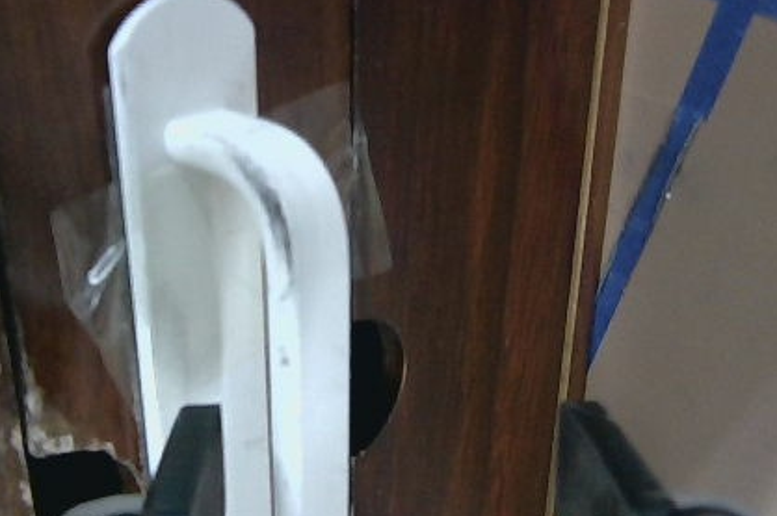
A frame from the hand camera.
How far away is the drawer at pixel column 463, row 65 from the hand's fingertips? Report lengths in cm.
9.3 cm

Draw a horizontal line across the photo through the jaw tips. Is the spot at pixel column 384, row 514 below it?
yes

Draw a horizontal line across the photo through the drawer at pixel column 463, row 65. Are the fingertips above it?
no

